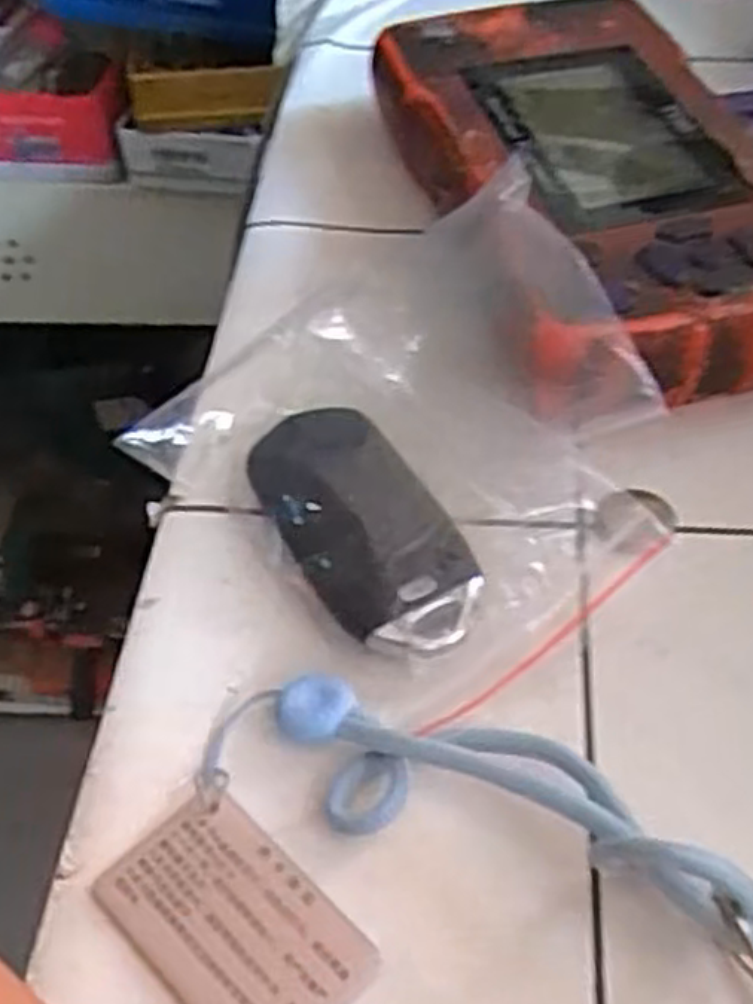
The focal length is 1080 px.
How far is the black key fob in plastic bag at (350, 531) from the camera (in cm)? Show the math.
Edges: (283, 418), (455, 646)
Real span ≈ 6.5 cm
Apparent span = √((455 − 283)² + (646 − 418)²) = 286 px
Depth = focal length × real span / apparent span = 1080 × 6.5 / 286 = 24.5 cm
